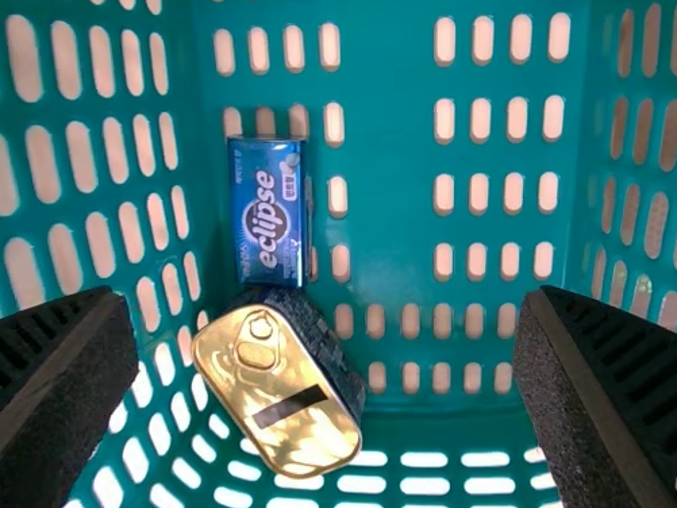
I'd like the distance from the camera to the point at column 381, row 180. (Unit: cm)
~27.7 cm

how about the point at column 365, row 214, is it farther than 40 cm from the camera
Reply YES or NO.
NO

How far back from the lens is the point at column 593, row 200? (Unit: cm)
~25.0 cm

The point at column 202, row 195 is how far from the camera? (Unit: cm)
~27.7 cm

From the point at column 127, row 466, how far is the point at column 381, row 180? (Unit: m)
~0.179 m

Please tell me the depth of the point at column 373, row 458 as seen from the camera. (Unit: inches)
~11.6 in

